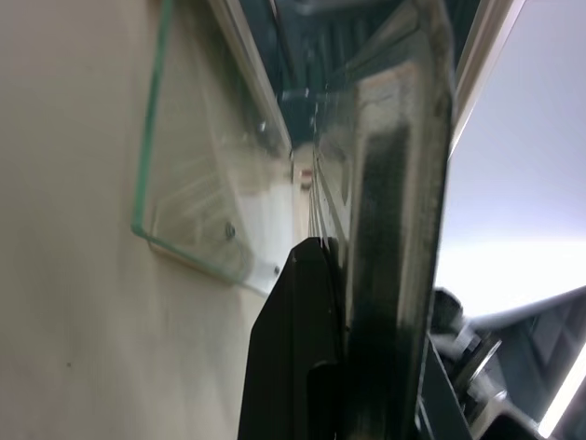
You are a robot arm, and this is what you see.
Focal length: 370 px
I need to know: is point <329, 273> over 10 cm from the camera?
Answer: no
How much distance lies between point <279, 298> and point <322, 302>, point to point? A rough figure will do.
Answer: 1 cm
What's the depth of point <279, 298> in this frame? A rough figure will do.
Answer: 7 cm
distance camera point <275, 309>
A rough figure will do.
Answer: 7 cm
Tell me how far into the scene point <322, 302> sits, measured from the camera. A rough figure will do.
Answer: 7 cm
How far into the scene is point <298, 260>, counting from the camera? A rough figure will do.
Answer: 8 cm
